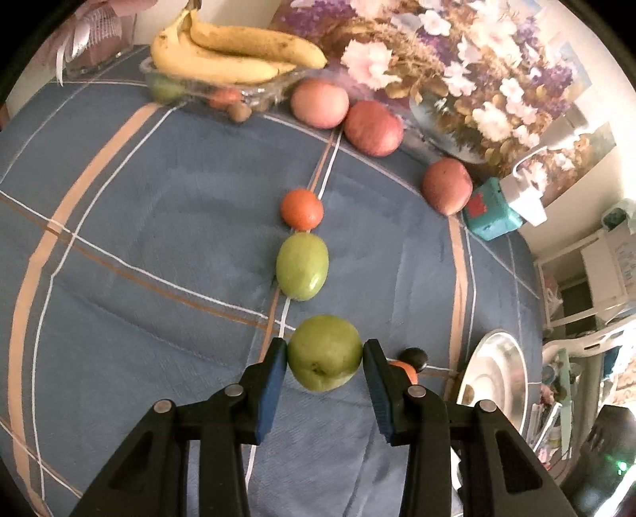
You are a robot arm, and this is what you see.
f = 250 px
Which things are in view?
Fruit, a tablecloth, a floral picture, a metal dish, a spray bottle and a gripper.
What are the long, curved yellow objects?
Bananas.
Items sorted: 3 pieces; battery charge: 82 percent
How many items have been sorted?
3 pieces.
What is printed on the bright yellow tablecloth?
The tablecloth is dark blue-grey, with stripes.
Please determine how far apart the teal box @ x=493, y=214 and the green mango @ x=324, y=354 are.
36.4 cm
